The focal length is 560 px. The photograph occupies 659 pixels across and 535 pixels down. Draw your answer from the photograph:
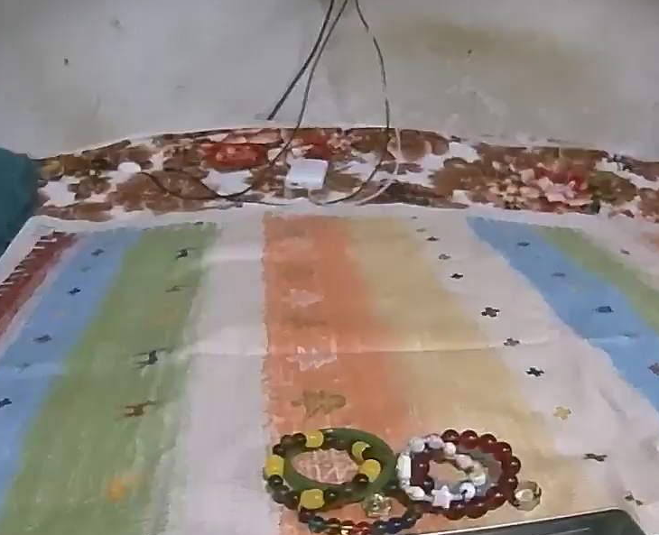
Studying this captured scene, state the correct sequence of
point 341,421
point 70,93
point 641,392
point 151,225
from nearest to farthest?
point 341,421, point 641,392, point 151,225, point 70,93

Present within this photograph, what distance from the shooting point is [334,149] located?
1.149 metres

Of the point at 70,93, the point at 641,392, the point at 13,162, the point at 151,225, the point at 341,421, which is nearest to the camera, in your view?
the point at 341,421

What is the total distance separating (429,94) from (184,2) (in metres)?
0.570

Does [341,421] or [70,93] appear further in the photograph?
[70,93]

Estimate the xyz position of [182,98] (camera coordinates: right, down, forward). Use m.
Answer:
(-0.322, -0.377, 1.150)

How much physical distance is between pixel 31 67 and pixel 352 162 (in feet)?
2.524

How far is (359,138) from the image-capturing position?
3.820 ft

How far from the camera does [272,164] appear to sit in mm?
1092

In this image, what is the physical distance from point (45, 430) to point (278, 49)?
959 mm

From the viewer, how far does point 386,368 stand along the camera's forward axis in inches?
18.41

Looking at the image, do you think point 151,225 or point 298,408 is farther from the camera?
point 151,225

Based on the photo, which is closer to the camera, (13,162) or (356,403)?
(356,403)

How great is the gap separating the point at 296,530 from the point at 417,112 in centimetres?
105.3

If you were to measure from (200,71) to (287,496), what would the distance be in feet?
3.375

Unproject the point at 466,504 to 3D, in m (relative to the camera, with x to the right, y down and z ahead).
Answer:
(0.083, 0.144, 0.310)

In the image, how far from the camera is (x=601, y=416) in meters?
0.400

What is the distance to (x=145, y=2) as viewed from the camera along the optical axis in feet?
3.484

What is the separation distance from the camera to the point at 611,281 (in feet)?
2.220

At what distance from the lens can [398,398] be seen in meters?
0.424

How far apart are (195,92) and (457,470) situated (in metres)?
1.035

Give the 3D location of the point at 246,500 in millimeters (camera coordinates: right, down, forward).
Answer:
(-53, 139, 316)

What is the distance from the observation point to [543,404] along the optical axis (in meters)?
0.417
